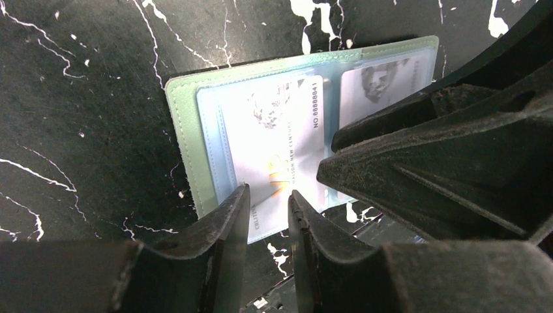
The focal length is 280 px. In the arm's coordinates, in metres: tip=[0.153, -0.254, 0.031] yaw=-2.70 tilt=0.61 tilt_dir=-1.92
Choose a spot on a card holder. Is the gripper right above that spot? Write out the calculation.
Card holder: at (184, 131)
Spot straight below the gripper: (259, 183)
Gap right in the image ≈ -0.036 m
Gap up in the image ≈ 0.036 m
Image right, in the arm's axes = (cos(yaw), sin(yaw)) = (cos(-2.70), sin(-2.70)) = (-0.904, -0.427)
Image up, in the arm's axes = (-sin(yaw), cos(yaw)) = (0.427, -0.904)
Move = gap right × image right + gap up × image up = -0.036 × (-0.904, -0.427) + 0.036 × (0.427, -0.904) = (0.048, -0.017) m
New position = tip + move = (0.153, -0.254) + (0.048, -0.017) = (0.201, -0.271) m
Distance to move = √(0.048² + (-0.017)²) = 0.051 m
Lined up (within 0.02 m)? 0.051 ≥ 0.02, so no
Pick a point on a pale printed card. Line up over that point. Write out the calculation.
Pale printed card: at (280, 140)
Spot straight below the gripper: (259, 183)
Gap right in the image ≈ 0.012 m
Gap up in the image ≈ 0.024 m
Image right, in the arm's axes = (cos(yaw), sin(yaw)) = (cos(-2.70), sin(-2.70)) = (-0.904, -0.427)
Image up, in the arm's axes = (-sin(yaw), cos(yaw)) = (0.427, -0.904)
Move = gap right × image right + gap up × image up = 0.012 × (-0.904, -0.427) + 0.024 × (0.427, -0.904) = (-0.001, -0.027) m
New position = tip + move = (0.153, -0.254) + (-0.001, -0.027) = (0.152, -0.281) m
Distance to move = √((-0.001)² + (-0.027)²) = 0.027 m
Lined up to begin with (within 0.02 m)? 0.027 ≥ 0.02, so no
